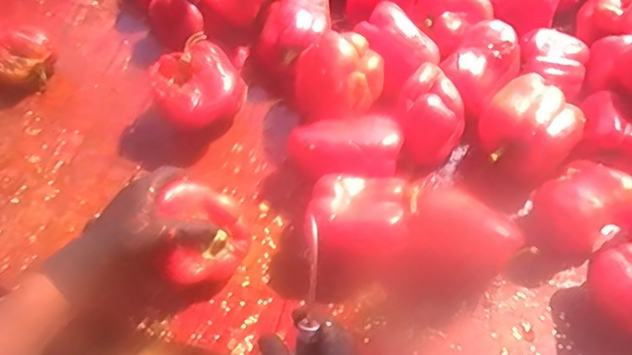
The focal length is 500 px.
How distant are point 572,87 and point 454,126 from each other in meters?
0.168

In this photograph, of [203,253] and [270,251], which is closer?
[203,253]

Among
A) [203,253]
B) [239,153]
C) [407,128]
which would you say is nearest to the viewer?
[203,253]

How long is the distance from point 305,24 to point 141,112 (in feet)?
0.737

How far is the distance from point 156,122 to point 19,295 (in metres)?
0.271

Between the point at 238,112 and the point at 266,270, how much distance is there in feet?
0.652

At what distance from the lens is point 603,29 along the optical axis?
2.034 ft

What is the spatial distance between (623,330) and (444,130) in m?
0.249

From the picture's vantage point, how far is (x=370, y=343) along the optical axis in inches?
19.35

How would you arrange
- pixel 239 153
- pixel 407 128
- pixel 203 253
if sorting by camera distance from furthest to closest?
pixel 239 153, pixel 407 128, pixel 203 253

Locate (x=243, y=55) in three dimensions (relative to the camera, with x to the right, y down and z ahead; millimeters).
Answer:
(-95, -160, 656)

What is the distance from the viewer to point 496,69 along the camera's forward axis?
57.5 centimetres

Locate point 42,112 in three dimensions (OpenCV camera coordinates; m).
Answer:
(-0.336, -0.080, 0.617)

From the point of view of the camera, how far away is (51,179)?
57.4cm

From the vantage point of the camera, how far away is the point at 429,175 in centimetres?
57.8

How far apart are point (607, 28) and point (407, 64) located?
0.266 m

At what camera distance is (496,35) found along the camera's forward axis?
56.9 cm

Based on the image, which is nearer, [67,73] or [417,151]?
[417,151]

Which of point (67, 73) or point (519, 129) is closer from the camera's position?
point (519, 129)

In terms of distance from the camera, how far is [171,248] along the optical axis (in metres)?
0.449

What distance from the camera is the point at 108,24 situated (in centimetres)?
68.7

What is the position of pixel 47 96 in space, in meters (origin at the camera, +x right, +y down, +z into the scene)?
(-0.338, -0.102, 0.630)

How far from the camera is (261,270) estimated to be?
1.720ft
